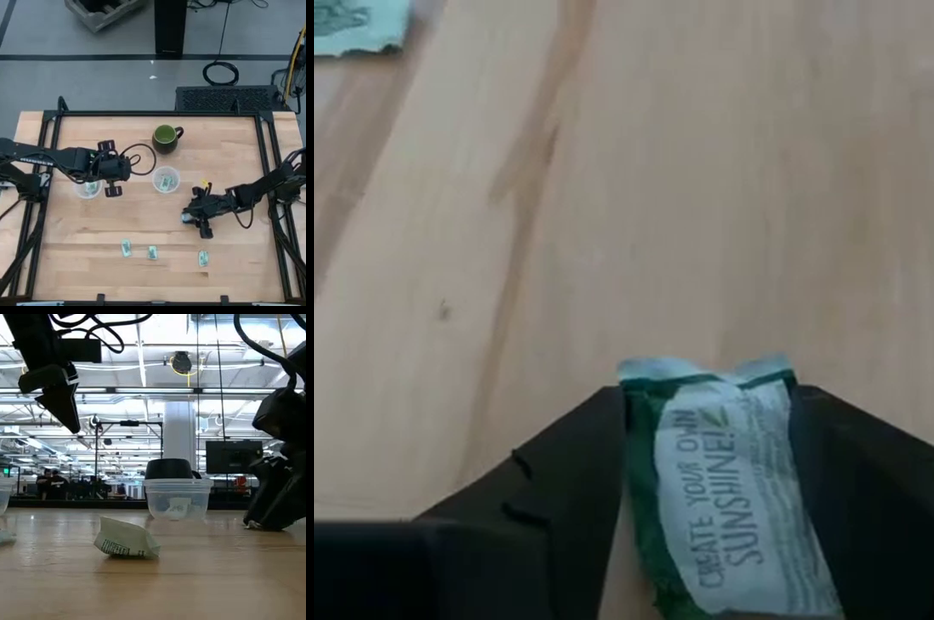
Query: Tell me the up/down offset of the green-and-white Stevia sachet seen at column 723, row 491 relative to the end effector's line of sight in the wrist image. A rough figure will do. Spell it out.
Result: Eight millimetres down
